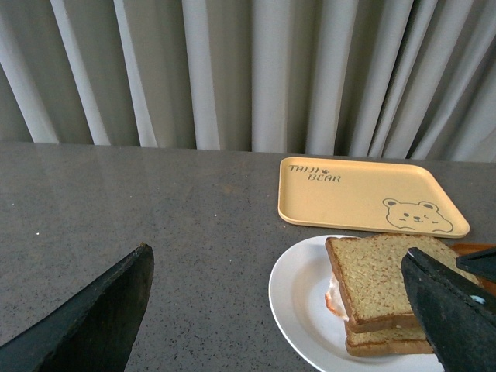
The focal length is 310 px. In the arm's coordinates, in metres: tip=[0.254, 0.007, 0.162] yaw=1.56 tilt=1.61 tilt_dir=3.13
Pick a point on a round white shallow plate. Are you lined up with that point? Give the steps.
Round white shallow plate: at (298, 283)
Spot straight below the gripper: below the picture
Offset right in the picture ~ 0.060 m
Offset up in the picture ~ 0.202 m
Picture right, in the arm's axes = (cos(yaw), sin(yaw)) = (cos(1.56), sin(1.56)) = (0.011, 1.000)
Picture up, in the arm's axes = (-sin(yaw), cos(yaw)) = (-1.000, 0.011)
Move = offset right * picture right + offset up * picture up = 0.060 * (0.011, 1.000) + 0.202 * (-1.000, 0.011) = (-0.201, 0.062) m
Goal = tip + move = (0.254, 0.007) + (-0.201, 0.062) = (0.053, 0.069) m
Distance to move = sqrt((-0.201)**2 + 0.062**2) = 0.210 m
Lined up (within 0.02 m)? 0.210 >= 0.02, so no
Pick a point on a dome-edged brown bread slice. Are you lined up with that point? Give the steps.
Dome-edged brown bread slice: at (366, 263)
Spot straight below the gripper: below the picture
Offset right in the picture ~ 0.127 m
Offset up in the picture ~ 0.183 m
Picture right, in the arm's axes = (cos(yaw), sin(yaw)) = (cos(1.56), sin(1.56)) = (0.011, 1.000)
Picture up, in the arm's axes = (-sin(yaw), cos(yaw)) = (-1.000, 0.011)
Move = offset right * picture right + offset up * picture up = 0.127 * (0.011, 1.000) + 0.183 * (-1.000, 0.011) = (-0.182, 0.129) m
Goal = tip + move = (0.254, 0.007) + (-0.182, 0.129) = (0.072, 0.136) m
Distance to move = sqrt((-0.182)**2 + 0.129**2) = 0.223 m
Lined up (within 0.02 m)? 0.223 >= 0.02, so no
